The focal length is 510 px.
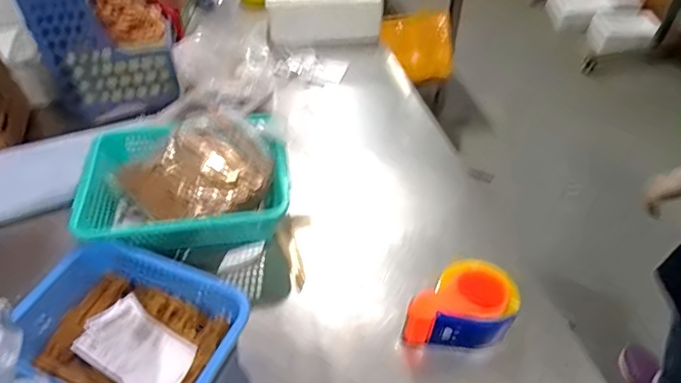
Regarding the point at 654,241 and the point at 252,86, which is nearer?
the point at 252,86

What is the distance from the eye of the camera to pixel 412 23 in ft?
5.932

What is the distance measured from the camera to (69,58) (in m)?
1.089

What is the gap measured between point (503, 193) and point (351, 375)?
1.309 meters

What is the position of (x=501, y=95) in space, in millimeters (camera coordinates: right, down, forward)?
(735, -434, 2374)

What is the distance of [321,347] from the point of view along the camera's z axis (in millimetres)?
757

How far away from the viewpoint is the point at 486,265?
73.4 cm

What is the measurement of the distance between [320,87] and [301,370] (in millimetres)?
689

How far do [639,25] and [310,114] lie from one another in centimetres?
192.0

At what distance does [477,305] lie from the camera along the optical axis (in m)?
0.715

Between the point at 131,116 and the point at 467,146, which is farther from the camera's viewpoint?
the point at 467,146

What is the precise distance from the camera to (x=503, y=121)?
226.7 centimetres

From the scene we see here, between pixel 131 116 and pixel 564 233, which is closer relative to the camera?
pixel 131 116

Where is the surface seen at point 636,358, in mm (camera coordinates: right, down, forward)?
(817, 461, 1403)

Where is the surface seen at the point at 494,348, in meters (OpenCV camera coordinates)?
(0.219, 0.224, 0.720)

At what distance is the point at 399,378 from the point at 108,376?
0.404 metres

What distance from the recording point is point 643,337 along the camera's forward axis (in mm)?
1410

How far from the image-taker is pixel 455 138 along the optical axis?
7.020ft

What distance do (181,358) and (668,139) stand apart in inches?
79.72

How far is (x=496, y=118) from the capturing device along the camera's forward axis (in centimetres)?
227.9

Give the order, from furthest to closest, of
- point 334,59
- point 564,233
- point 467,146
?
1. point 467,146
2. point 564,233
3. point 334,59

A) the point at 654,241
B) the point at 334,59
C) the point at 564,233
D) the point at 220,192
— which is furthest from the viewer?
the point at 564,233

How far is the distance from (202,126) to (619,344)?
4.293 ft
